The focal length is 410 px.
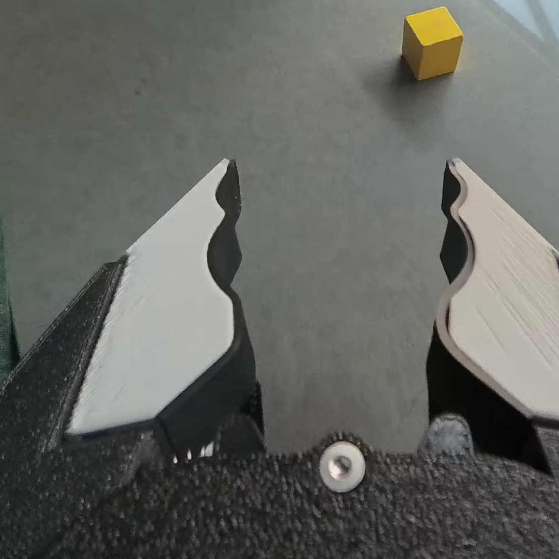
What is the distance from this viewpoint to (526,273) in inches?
3.17

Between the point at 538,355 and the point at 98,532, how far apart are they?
0.216 ft

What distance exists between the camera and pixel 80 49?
0.258 m

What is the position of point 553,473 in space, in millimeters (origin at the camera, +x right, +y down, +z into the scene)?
(37, 25, 55)

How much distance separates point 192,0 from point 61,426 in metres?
0.280

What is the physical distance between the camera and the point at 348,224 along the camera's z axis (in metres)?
0.191

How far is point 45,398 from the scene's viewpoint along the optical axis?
0.245ft

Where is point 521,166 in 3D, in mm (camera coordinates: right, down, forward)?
(122, -57, 181)

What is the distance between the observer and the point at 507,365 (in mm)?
67

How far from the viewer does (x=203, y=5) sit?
0.828ft

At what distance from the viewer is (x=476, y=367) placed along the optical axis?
2.66 inches

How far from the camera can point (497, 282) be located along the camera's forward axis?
8.0cm

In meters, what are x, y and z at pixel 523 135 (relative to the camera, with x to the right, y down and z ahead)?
(0.127, -0.075, 0.185)

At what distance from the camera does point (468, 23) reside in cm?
21.1
